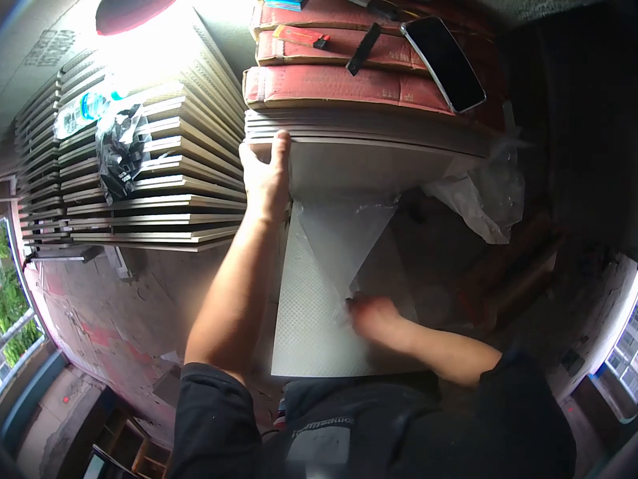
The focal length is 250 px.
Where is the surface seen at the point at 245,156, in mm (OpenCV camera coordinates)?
(-113, -129, 357)

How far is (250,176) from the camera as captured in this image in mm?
342

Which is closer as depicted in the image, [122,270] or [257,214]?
[257,214]

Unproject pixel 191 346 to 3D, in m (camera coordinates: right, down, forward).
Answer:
(-0.161, 0.133, 0.259)

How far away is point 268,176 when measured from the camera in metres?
0.321

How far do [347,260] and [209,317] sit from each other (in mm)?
332

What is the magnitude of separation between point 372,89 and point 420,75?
8.3cm

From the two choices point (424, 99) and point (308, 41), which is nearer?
point (308, 41)

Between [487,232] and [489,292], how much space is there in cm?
111.5

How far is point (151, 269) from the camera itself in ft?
4.176

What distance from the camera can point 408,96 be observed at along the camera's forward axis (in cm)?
28.9

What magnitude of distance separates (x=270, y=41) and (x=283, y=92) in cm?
9.3

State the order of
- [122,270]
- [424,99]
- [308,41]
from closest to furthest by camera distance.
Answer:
1. [308,41]
2. [424,99]
3. [122,270]

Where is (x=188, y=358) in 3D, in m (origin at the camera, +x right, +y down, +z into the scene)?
(-0.168, 0.152, 0.260)

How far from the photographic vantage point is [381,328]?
0.410m

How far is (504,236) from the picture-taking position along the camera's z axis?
46.6 centimetres

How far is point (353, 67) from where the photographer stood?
271 mm

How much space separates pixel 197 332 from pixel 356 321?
0.955ft

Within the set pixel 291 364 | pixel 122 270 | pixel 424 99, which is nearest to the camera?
pixel 424 99

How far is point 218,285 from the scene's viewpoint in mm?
284

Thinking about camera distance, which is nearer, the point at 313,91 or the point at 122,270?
the point at 313,91

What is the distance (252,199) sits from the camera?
330mm

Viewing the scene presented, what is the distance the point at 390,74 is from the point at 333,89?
0.087 m
